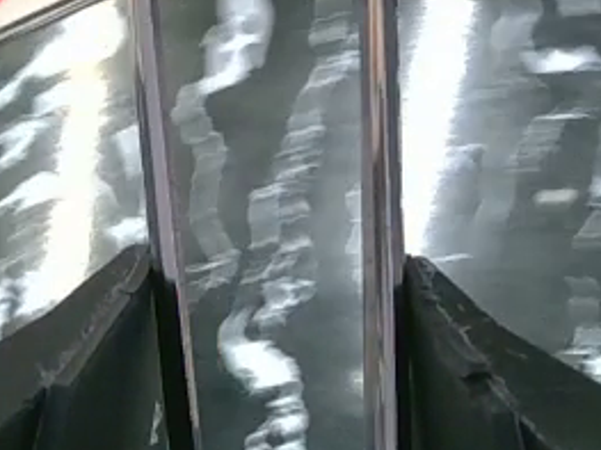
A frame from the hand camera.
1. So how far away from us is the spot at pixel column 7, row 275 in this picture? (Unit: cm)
32.0 cm
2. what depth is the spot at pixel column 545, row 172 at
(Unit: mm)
309 mm
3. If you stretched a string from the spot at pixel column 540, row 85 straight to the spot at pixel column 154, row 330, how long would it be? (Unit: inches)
7.9 in
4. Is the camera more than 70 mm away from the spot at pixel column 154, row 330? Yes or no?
yes
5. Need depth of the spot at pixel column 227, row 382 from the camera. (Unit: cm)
33.6 cm
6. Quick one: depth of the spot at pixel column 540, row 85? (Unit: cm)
29.8 cm
